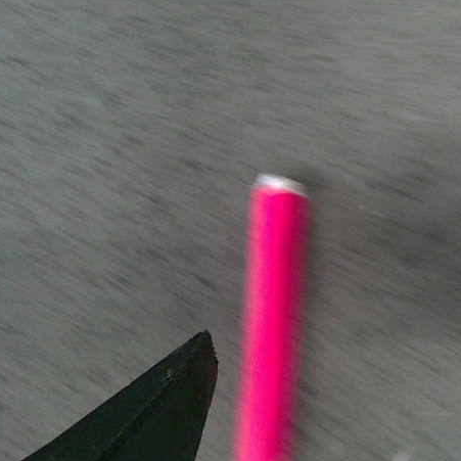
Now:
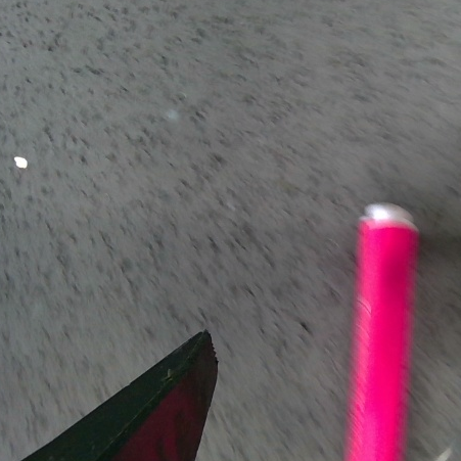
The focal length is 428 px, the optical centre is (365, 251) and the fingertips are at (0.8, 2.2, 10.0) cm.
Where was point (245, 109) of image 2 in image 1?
[159, 97]
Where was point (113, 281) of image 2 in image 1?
[34, 250]
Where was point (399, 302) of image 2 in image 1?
[286, 260]
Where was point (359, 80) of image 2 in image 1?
[259, 73]
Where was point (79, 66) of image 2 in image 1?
[4, 57]
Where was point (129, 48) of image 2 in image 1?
[52, 42]
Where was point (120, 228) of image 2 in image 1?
[40, 203]
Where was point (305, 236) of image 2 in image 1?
[211, 208]
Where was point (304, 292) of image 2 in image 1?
[210, 257]
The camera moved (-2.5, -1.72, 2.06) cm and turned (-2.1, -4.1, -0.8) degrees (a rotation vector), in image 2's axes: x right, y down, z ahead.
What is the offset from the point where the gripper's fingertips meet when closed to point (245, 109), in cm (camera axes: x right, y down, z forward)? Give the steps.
Match in image 1: (159, 97)
Lens distortion: small
Corrected for the turn = (159, 97) rotated by (2.1, 4.1, 0.8) degrees = (195, 82)
Disparity in x = 195 − 245 = -50 px
Pixels from centre = 195 − 365 = -170 px
Depth = (focal length × move right − pixels from centre × move ahead) / disparity = (428 × (-2.5) − (-170) × 2.06) / (-50) = (-1070 − (-350.2)) / (-50) = -719.8 / (-50) = 14.4 cm
Right of the camera = (x − centre x) × depth / focal length = (245 − 365) × 14.4 / 428 = -4.0 cm
Down from the camera = (y − centre y) × depth / focal length = (109 − 251) × 14.4 / 428 = -4.8 cm
Offset = (right, down, depth) − fingertips = (-4.0, -4.8, 14.4) − (0.8, 2.2, 10.0) = (-4.8, -7.0, 4.4) cm
Between the fingers? no
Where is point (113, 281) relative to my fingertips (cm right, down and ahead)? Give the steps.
Match in image 1: (34, 250)
Lens distortion: small
Corrected for the turn = (34, 250) rotated by (2.1, 4.1, 0.8) degrees = (80, 231)
Disparity in y = 231 − 281 = -50 px
Pixels from centre = 231 − 251 = -20 px
Depth = (focal length × move down − pixels from centre × move ahead) / disparity = (428 × (-1.72) − (-20) × 2.06) / (-50) = (-736.16 − (-41.2)) / (-50) = -694.96 / (-50) = 13.9 cm
Right of the camera = (x − centre x) × depth / focal length = (113 − 365) × 13.9 / 428 = -8.2 cm
Down from the camera = (y − centre y) × depth / focal length = (281 − 251) × 13.9 / 428 = 1.0 cm
Offset = (right, down, depth) − fingertips = (-8.2, 1.0, 13.9) − (0.8, 2.2, 10.0) = (-9.0, -1.2, 3.9) cm
Between the fingers? no
